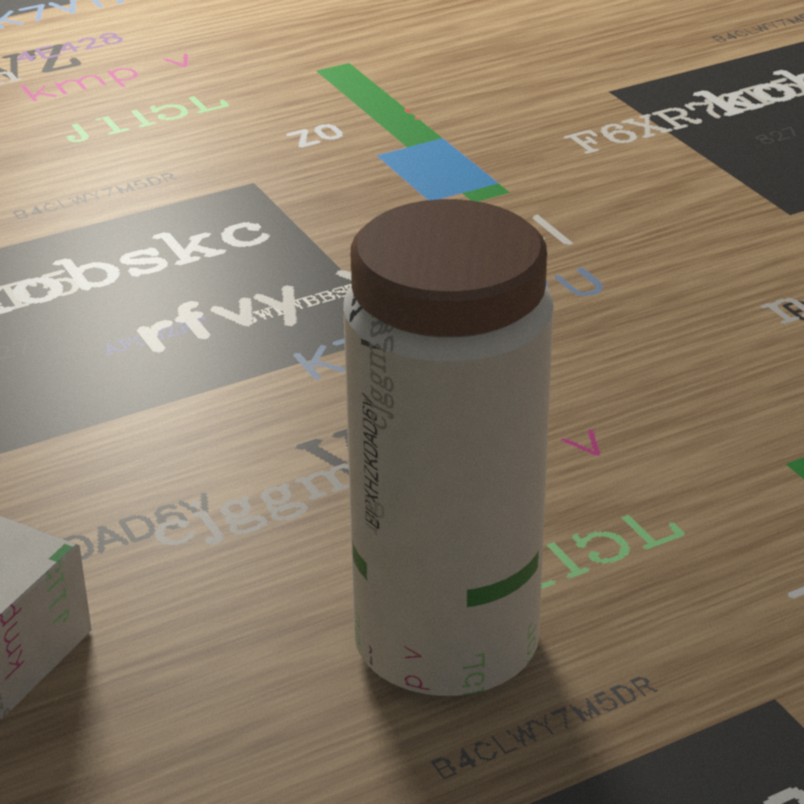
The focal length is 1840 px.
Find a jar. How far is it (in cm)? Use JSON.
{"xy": [447, 442], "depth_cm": 52.4}
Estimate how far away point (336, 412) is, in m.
0.718
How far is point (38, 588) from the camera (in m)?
0.579
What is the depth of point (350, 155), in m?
0.895
